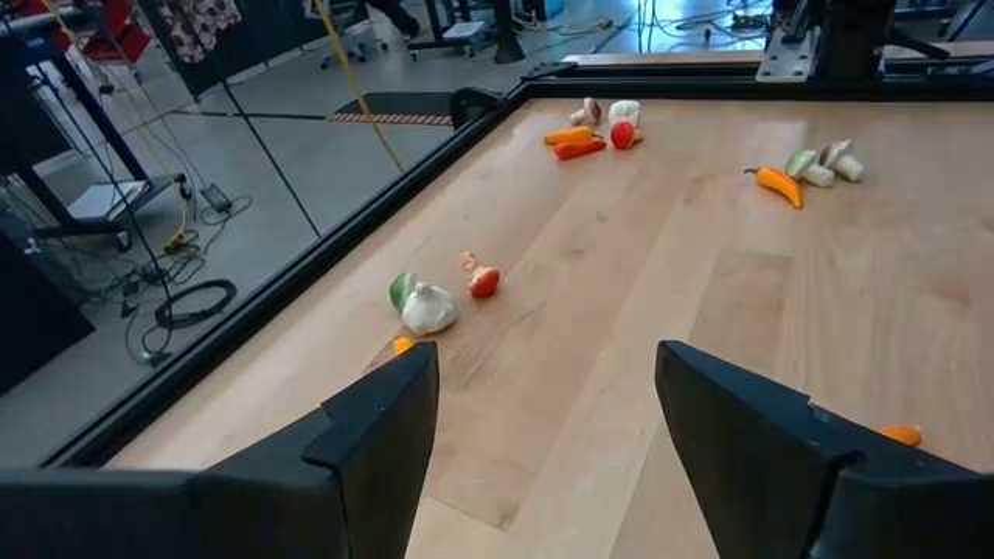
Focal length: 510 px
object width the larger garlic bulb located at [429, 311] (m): 0.034
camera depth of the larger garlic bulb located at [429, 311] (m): 0.340
